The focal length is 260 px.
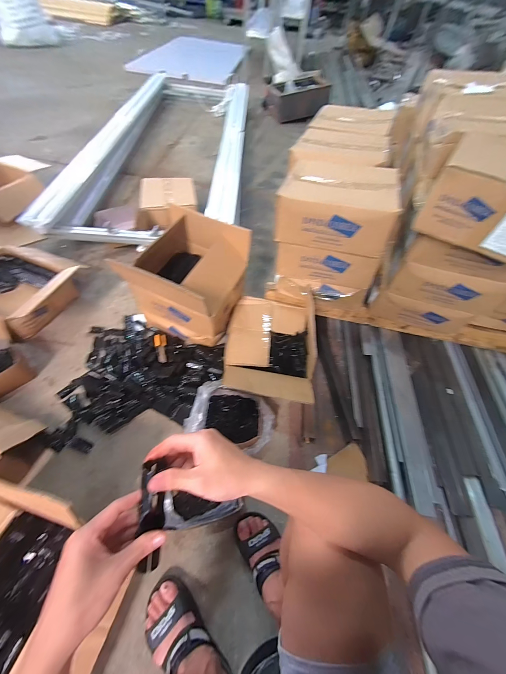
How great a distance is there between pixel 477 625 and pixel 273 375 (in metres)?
0.613

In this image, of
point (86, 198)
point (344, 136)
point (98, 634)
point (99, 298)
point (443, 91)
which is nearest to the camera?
point (98, 634)

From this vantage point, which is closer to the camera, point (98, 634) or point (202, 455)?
point (202, 455)

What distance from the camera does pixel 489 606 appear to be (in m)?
0.243

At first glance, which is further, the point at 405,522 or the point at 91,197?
the point at 91,197

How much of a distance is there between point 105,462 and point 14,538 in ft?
0.755

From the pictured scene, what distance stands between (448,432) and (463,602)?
29.64 inches

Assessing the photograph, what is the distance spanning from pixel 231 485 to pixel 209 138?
262.2cm

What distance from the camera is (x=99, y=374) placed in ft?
2.896

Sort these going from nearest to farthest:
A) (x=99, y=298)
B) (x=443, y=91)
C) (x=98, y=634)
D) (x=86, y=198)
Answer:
(x=98, y=634) → (x=443, y=91) → (x=99, y=298) → (x=86, y=198)

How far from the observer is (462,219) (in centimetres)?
57.8

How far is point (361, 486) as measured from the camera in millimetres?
355

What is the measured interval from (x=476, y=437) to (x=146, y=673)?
1.069 metres

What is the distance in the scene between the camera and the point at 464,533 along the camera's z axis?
74.5 centimetres

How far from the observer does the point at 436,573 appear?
0.279 m

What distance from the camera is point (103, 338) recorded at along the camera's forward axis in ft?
3.291

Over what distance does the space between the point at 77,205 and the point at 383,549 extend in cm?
158.4

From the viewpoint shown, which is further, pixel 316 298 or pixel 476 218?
pixel 316 298

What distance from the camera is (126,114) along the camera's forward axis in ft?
5.802

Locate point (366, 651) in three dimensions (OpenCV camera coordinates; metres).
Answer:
(0.161, 0.444, 0.370)

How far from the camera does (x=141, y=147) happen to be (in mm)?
1946

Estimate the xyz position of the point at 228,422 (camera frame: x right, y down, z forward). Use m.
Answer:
(-0.078, 0.270, 0.824)

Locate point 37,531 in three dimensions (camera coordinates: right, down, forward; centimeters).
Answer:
(-54.3, 49.0, 65.9)
